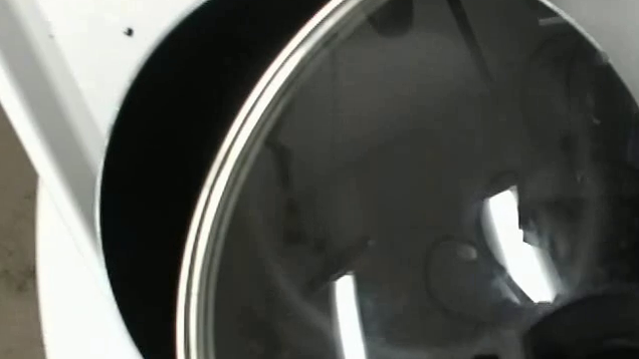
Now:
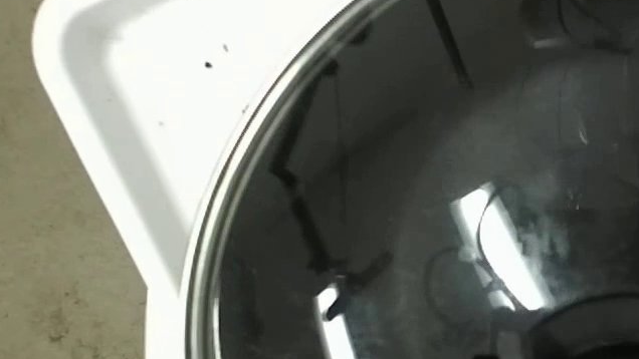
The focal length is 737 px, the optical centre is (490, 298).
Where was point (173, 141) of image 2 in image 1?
[60, 50]
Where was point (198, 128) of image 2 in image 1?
[83, 41]
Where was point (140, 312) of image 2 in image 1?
[26, 207]
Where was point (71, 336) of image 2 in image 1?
out of view
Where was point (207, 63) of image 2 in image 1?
out of view
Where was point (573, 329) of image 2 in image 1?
moved
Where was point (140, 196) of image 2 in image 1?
[30, 95]
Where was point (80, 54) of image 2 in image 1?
out of view
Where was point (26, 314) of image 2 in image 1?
out of view
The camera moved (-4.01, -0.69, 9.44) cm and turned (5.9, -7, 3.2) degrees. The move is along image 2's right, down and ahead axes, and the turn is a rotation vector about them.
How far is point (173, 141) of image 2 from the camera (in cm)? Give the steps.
Match in image 1: (60, 50)
Lens distortion: small
With the camera's turn undone = (60, 50) rotated by (-5.9, 7, -3.2) degrees = (173, 164)
Disparity in y = 164 − 141 = 23 px
Pixels from centre = 164 − 298 = -134 px
Depth = (focal length × move down − pixels from centre × move ahead) ÷ disparity = (737 × (-0.69) − (-134) × 9.44) ÷ 23 = (-508.53 − (-1264.96)) ÷ 23 = 756.43 ÷ 23 = 32.9 cm
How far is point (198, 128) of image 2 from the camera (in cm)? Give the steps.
Match in image 1: (83, 41)
Lens distortion: small
With the camera's turn undone = (83, 41) rotated by (-5.9, 7, -3.2) degrees = (192, 154)
Disparity in y = 154 − 128 = 26 px
Pixels from centre = 154 − 298 = -144 px
Depth = (focal length × move down − pixels from centre × move ahead) ÷ disparity = (737 × (-0.69) − (-144) × 9.44) ÷ 26 = (-508.53 − (-1359.36)) ÷ 26 = 850.83 ÷ 26 = 32.7 cm
